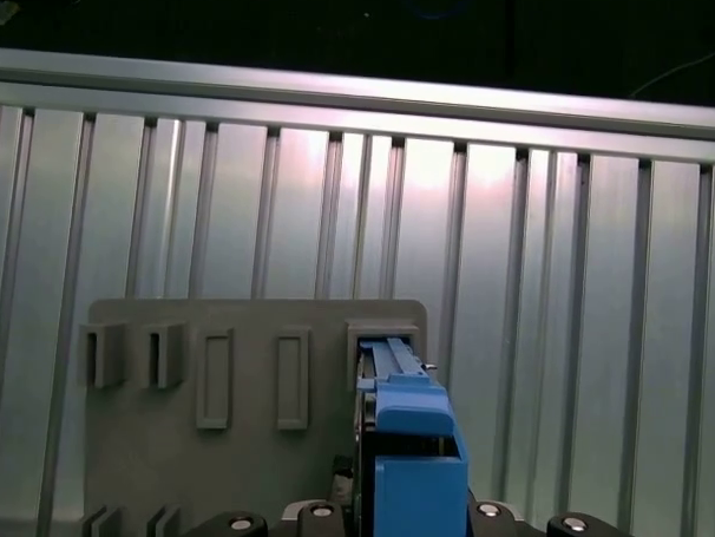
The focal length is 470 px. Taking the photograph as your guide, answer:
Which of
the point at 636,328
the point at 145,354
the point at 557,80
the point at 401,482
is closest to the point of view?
the point at 401,482

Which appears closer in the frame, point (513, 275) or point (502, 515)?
point (502, 515)

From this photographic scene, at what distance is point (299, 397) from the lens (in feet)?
0.901

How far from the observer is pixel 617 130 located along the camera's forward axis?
0.984ft

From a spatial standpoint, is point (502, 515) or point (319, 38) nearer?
point (502, 515)

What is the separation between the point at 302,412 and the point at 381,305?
7.9 centimetres

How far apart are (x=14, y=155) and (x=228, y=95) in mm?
141

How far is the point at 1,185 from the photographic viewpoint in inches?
11.67

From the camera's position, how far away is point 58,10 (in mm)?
1154

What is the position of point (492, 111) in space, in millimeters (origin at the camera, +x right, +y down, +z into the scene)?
(86, -100, 295)

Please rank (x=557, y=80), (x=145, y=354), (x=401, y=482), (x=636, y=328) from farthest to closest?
(x=557, y=80), (x=636, y=328), (x=145, y=354), (x=401, y=482)

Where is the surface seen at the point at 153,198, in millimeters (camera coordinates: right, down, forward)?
(-129, -44, 296)

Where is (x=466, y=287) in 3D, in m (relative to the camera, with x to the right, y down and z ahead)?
(0.068, 0.012, 0.292)

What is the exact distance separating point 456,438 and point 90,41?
137.8 cm

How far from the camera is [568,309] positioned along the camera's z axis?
0.291 m

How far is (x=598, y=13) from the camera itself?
1124mm

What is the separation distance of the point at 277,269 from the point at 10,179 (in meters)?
0.180

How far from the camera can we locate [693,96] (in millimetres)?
1111

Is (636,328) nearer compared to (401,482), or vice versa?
(401,482)

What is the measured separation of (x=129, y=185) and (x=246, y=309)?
0.110 m

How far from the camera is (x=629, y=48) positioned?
111.8 centimetres

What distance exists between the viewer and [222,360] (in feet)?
0.909

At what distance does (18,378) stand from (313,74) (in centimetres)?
26.5
